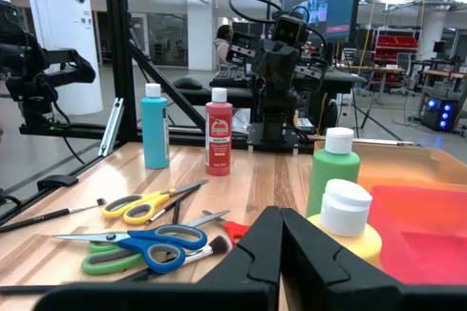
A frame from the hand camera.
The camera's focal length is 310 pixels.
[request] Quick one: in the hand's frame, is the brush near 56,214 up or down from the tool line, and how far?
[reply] Down by 158 mm.
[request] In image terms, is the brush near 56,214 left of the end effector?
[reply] Yes.
